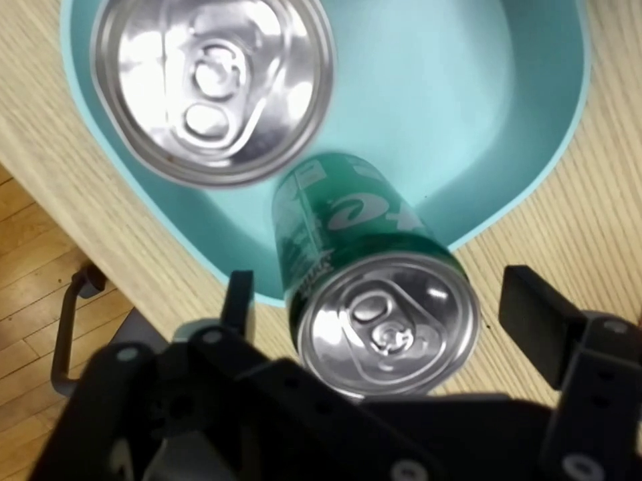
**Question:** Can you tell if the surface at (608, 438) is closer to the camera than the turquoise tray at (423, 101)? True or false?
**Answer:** True.

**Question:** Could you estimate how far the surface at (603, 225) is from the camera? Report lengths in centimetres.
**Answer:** Maybe 27 centimetres.

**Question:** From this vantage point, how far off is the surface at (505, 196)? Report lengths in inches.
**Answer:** It's 9 inches away.

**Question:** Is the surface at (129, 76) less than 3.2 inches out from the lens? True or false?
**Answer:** False.

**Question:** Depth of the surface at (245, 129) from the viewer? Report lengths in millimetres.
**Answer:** It's roughly 115 millimetres from the lens.

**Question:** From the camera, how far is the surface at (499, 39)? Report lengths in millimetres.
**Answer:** The camera is 223 millimetres from the surface at (499, 39).

